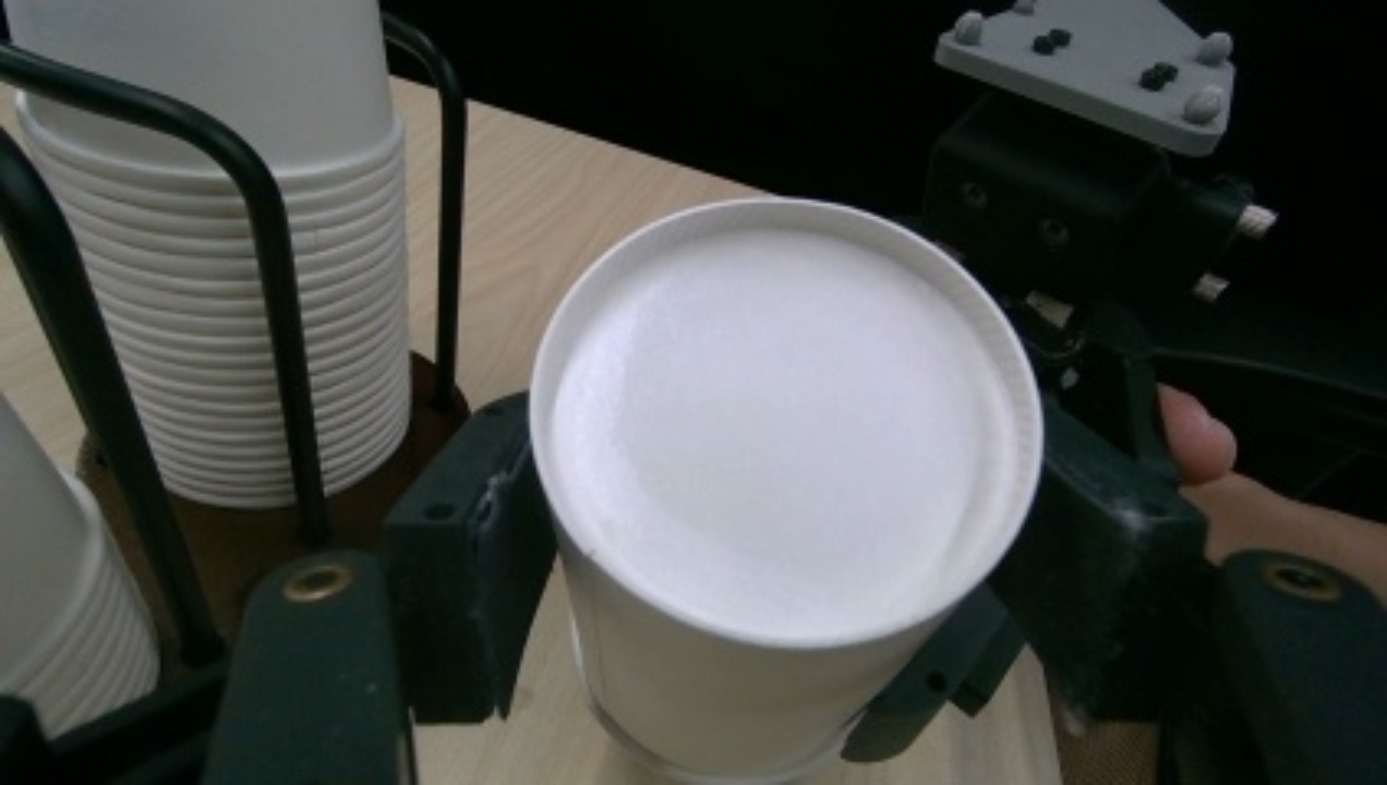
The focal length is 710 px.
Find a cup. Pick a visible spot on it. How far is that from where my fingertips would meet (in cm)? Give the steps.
Where the fingertips would meet: pixel (755, 440), depth ≈ 11.4 cm
Cup: pixel (786, 492), depth ≈ 7.4 cm
Forward = object depth - fingertip depth = 7.4 - 11.4 = -4.0 cm
Right of the fingertips ≈ 0.0 cm
Down from the fingertips ≈ 0.3 cm
Distance = √(forward² + right² + down²) = √((-4.0)² + 0.0² + 0.3²) = 4.0 cm
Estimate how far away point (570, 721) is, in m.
0.184
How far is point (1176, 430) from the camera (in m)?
0.146
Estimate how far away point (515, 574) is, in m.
0.082
